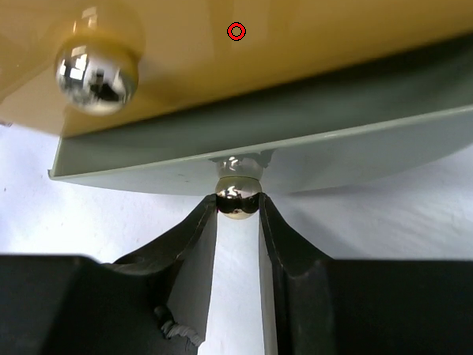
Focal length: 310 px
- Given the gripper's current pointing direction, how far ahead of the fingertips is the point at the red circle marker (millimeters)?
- 8 millimetres.
